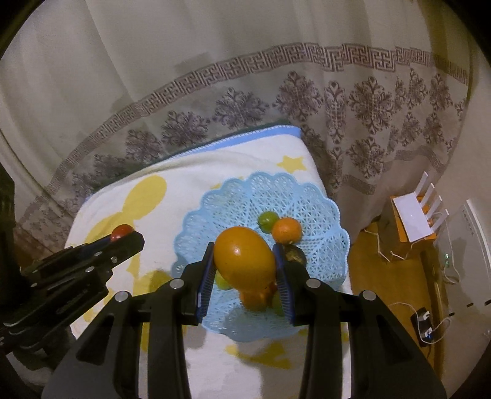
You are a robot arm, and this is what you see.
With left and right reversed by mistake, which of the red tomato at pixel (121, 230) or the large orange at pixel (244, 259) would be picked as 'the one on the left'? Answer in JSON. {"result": "the large orange"}
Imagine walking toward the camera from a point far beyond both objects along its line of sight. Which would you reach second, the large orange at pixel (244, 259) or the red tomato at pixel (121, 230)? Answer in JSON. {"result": "the large orange"}
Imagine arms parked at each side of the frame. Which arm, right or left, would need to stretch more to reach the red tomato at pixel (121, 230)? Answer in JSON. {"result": "right"}
